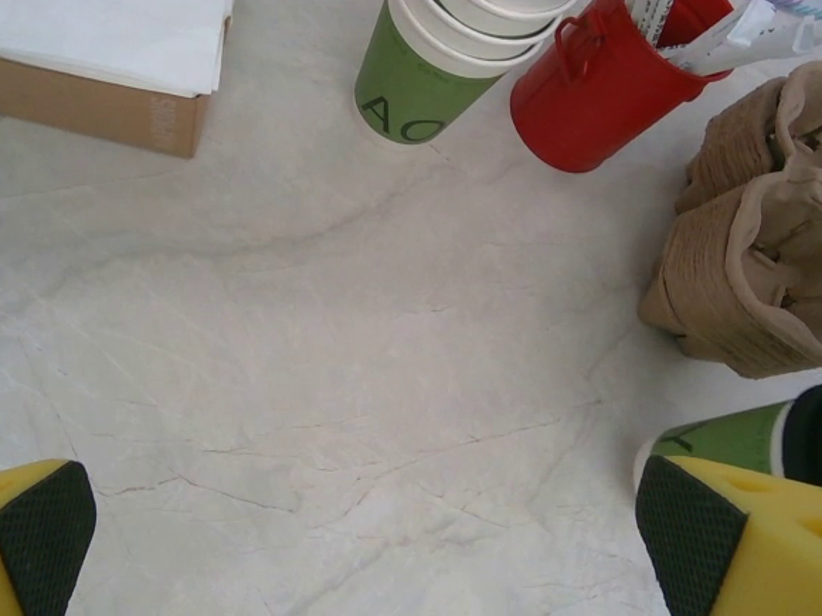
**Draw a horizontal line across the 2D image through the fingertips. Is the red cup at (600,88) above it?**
Yes.

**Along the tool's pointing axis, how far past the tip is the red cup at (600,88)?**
That'd be 29.3 centimetres.

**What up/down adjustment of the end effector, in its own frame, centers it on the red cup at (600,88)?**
You'd move 2.7 centimetres up.

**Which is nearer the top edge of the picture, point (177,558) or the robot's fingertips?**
The robot's fingertips are closer to the top edge than point (177,558).

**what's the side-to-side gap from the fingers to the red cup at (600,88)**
14.9 centimetres right or so.

